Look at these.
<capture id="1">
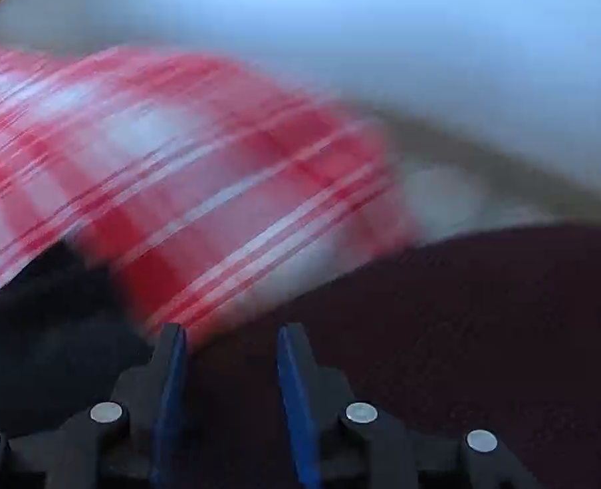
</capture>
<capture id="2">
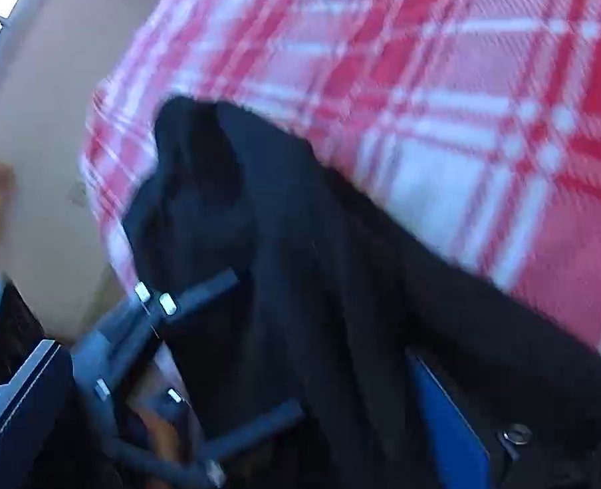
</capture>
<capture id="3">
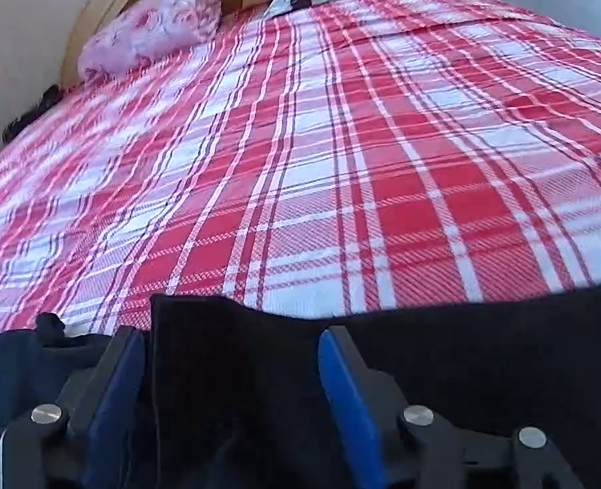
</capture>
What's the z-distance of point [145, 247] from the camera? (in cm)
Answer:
I'd estimate 30.1 centimeters.
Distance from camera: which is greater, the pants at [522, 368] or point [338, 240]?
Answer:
It's point [338, 240].
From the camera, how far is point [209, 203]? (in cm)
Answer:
33.3 centimeters from the camera.
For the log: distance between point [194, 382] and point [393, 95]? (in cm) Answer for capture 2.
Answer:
Approximately 15.2 centimeters.
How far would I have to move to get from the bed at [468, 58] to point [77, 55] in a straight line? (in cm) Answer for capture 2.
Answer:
Looks like 150.1 centimeters.
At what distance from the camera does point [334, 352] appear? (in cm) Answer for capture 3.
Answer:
The camera is 11.0 centimeters from point [334, 352].
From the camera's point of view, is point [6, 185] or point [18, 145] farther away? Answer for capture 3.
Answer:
I'd go with point [18, 145].
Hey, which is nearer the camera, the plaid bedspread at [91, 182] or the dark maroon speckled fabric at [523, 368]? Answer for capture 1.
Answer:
Going with the dark maroon speckled fabric.
